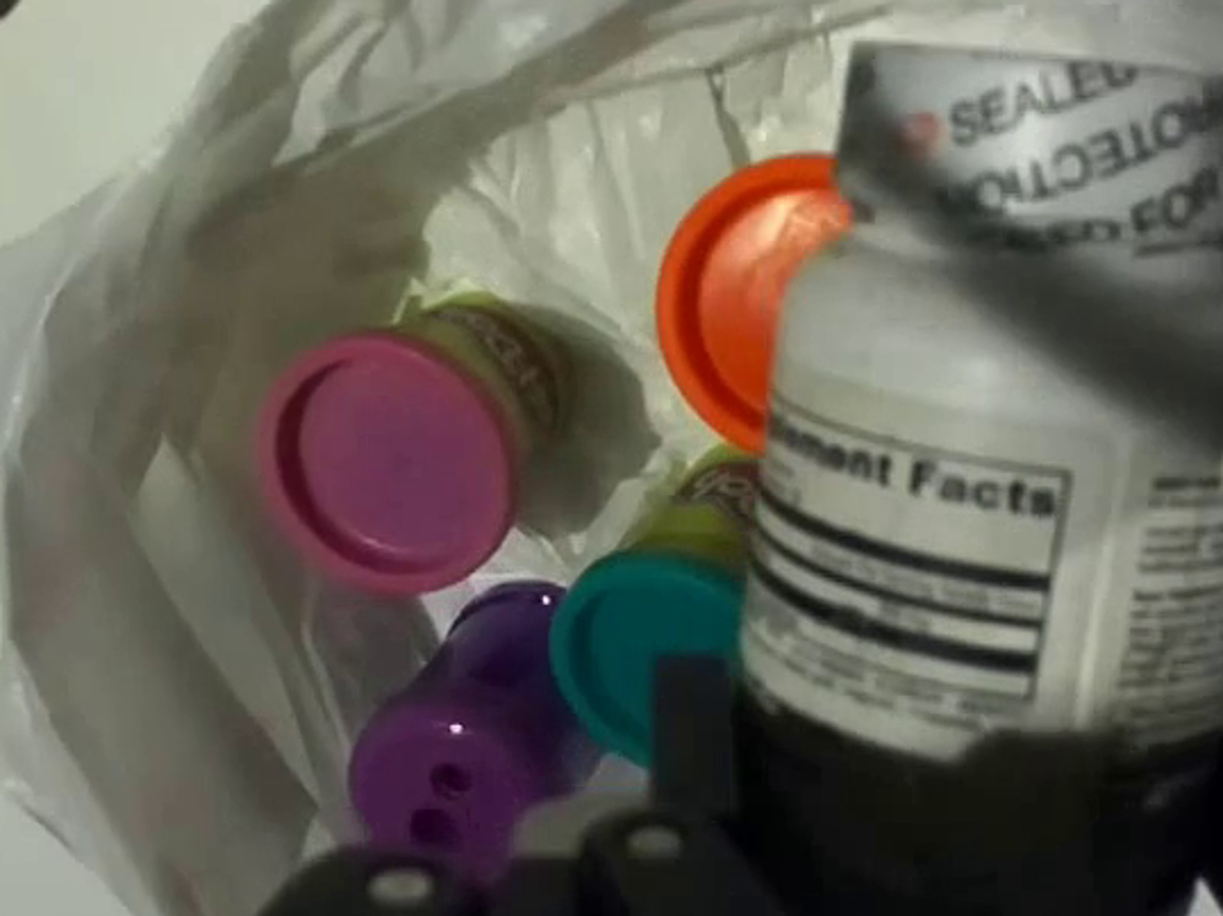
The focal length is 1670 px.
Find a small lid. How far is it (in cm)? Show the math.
Location: (762, 221)
Endpoints: (691, 406), (788, 156)
Apparent size = √((788 − 691)² + (406 − 156)²) = 268 px
Real size ≈ 4.3 cm
Distance from the camera = focal length × real size / apparent size = 1670 × 4.3 / 268 = 26.8 cm
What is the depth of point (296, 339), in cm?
33.2
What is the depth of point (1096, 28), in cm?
26.4
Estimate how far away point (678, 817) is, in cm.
12.8
